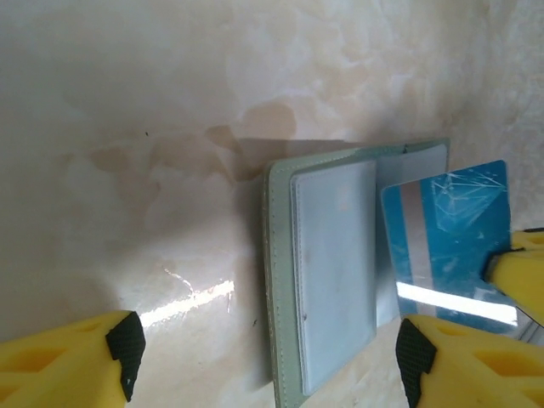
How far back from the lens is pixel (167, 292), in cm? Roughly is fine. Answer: 11
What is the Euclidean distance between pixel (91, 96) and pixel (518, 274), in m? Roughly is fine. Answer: 0.18
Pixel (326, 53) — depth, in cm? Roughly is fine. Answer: 14
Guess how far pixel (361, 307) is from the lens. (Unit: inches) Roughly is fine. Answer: 7
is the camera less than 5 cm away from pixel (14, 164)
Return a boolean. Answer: false
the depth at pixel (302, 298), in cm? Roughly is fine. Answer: 14
